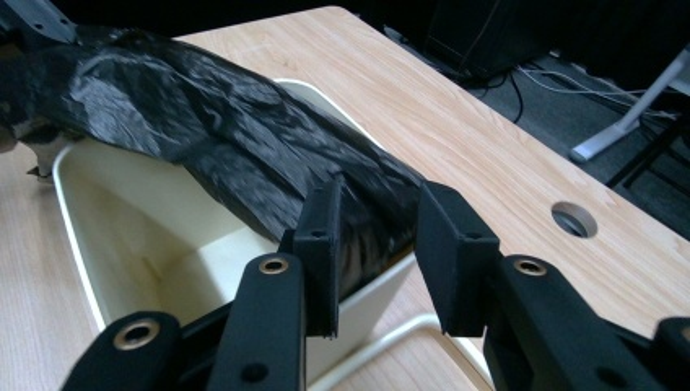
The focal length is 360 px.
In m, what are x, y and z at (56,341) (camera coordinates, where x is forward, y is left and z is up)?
(0.254, 0.208, -0.106)

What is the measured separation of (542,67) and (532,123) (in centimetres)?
55.5

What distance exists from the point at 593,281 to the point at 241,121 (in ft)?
1.157

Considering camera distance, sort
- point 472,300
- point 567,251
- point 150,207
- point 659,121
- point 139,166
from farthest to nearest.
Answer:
point 659,121 → point 567,251 → point 150,207 → point 139,166 → point 472,300

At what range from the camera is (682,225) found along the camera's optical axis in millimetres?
1236

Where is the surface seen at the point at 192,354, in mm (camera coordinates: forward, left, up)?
(61, 26, -28)

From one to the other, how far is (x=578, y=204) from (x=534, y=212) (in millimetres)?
62

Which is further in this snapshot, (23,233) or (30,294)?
(23,233)

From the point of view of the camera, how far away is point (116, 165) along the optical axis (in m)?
0.214

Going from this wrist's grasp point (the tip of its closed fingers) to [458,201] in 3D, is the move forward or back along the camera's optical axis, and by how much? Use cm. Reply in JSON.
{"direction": "back", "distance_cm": 2.3}

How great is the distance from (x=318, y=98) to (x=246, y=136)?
85 millimetres

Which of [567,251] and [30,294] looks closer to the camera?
[30,294]

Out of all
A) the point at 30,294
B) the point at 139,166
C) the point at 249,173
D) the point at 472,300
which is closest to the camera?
the point at 472,300

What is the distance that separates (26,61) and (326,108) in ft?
0.503

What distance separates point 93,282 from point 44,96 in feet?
0.298

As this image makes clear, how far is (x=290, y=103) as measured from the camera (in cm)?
17.5

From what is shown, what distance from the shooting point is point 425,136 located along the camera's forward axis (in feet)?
1.473

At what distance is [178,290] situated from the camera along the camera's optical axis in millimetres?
284

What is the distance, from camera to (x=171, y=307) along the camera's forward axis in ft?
0.900

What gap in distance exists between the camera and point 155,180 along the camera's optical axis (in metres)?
0.239

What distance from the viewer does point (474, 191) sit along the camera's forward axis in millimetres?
395

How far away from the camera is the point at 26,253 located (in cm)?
29.4

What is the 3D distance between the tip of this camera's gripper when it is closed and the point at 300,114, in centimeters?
8.1

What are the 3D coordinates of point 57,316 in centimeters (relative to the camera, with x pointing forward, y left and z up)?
(26.4, 21.6, -9.2)

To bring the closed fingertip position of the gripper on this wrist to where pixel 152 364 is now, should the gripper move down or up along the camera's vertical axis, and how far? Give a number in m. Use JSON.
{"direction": "down", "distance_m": 0.017}

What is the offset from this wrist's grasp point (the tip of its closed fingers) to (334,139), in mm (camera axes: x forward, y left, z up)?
(53, 13, 33)

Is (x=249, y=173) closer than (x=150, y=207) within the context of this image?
Yes
